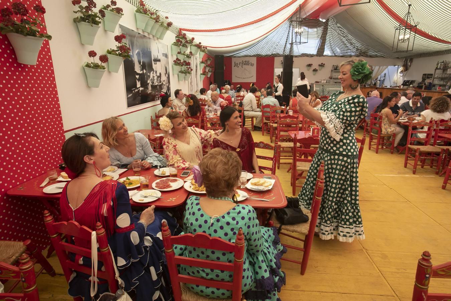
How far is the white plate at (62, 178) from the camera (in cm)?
243.8
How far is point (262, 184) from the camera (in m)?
2.174
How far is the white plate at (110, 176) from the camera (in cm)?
258.0
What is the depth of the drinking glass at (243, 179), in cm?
227.5
